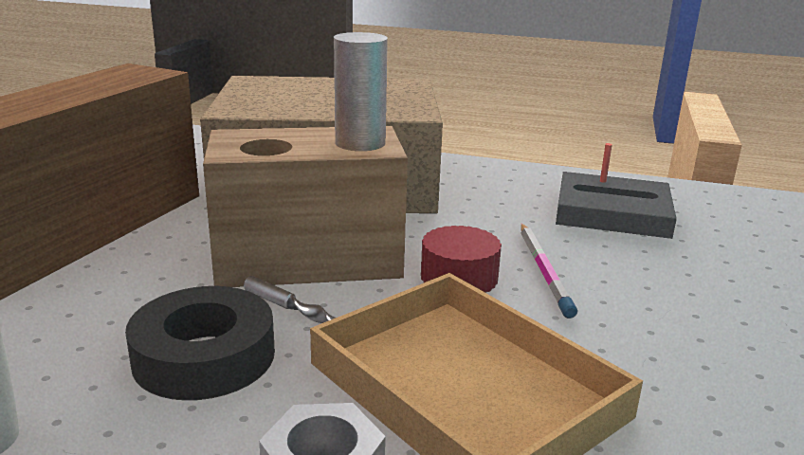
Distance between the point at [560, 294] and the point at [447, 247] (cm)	6.4 cm
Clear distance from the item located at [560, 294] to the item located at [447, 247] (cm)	2.4 cm
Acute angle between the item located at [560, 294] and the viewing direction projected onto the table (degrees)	6 deg
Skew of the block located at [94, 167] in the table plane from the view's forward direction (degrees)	24 deg
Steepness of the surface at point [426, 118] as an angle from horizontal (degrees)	2 deg
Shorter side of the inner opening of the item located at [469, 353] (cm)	7.9 cm
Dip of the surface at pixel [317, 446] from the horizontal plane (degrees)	90 deg
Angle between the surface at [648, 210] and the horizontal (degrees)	2 deg
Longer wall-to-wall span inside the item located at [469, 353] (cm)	10.9 cm
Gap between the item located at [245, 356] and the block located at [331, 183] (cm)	3.1 cm
